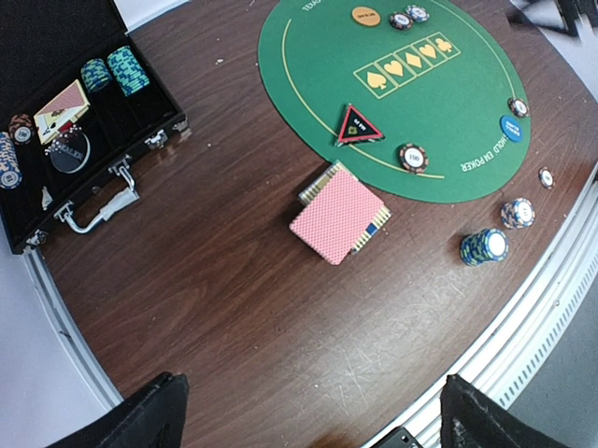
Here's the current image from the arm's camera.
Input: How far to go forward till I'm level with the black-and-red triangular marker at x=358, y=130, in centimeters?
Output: 34 centimeters
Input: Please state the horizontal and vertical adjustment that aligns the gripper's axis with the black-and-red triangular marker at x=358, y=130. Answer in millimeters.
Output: right by 61 millimeters, up by 49 millimeters
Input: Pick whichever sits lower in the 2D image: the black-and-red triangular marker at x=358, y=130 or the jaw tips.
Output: the jaw tips
